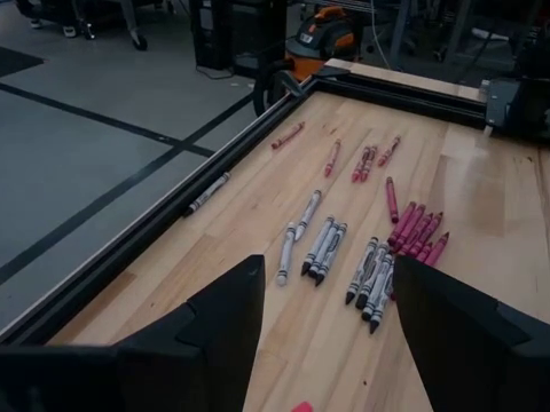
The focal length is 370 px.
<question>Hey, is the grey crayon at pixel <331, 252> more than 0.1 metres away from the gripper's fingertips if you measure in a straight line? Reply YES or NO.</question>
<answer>YES</answer>
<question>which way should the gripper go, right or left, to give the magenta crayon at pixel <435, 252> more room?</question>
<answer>left</answer>
